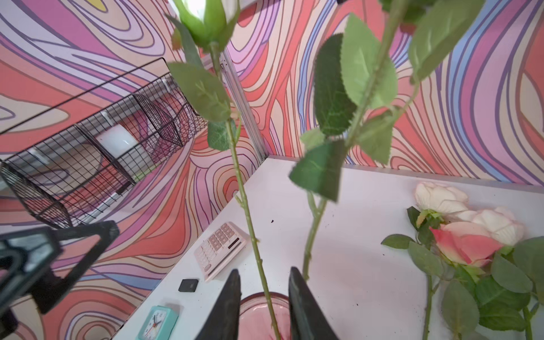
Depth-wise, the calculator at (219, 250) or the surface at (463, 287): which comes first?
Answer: The surface at (463, 287) is the nearer one.
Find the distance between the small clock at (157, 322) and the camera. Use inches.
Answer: It's roughly 15.6 inches from the lens.
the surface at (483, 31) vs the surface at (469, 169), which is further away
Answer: The surface at (469, 169), I'd say.
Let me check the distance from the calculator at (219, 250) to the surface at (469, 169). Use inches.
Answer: They're about 23.4 inches apart.
